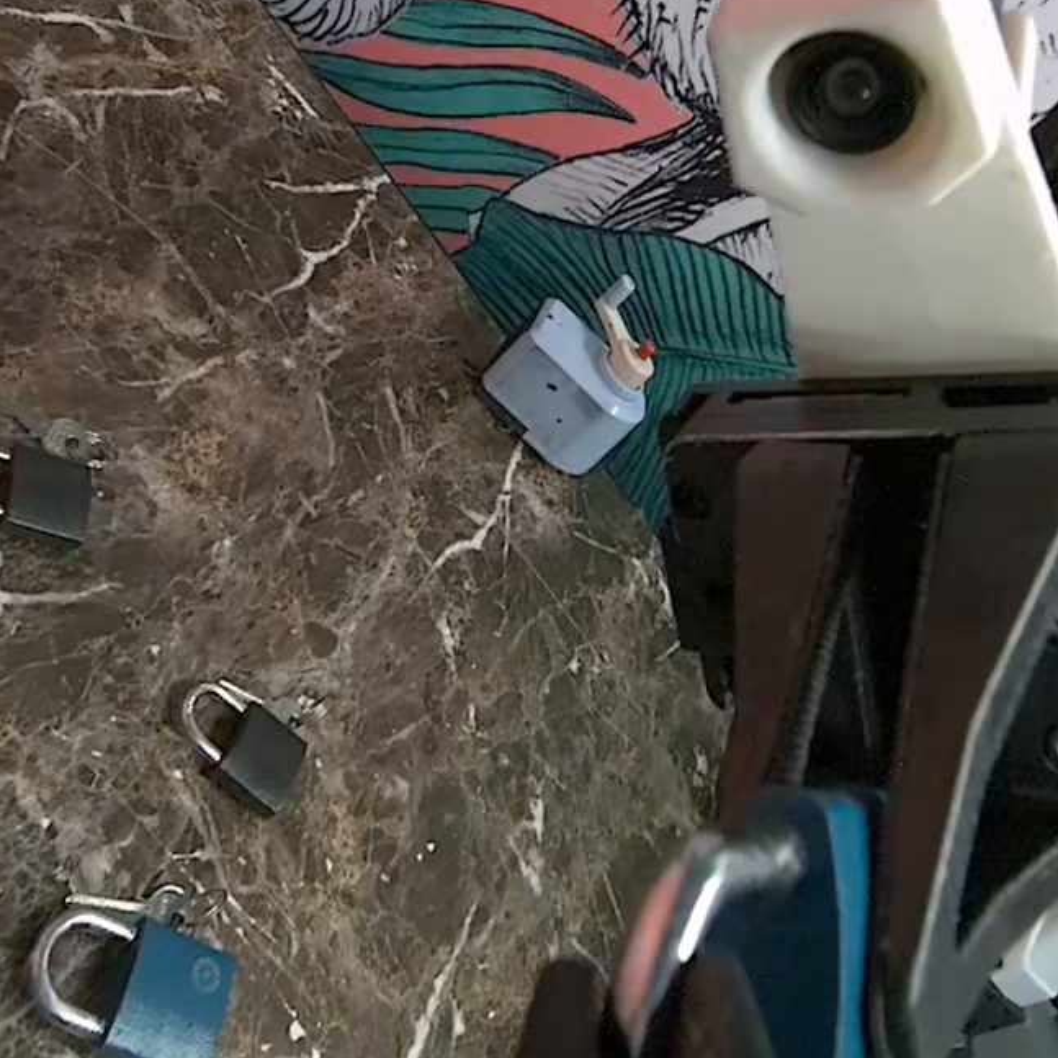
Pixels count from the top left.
**Teleop here, how wide is the blue padlock near (170, 1003) so I can set the jaws?
(A) 1.3 in
(B) 2.4 in
(C) 0.8 in**
B

**Can you tell how far the black padlock near (259, 751) is from the camera?
(A) 23.9 in
(B) 11.1 in
(C) 16.3 in
(D) 35.0 in**
C

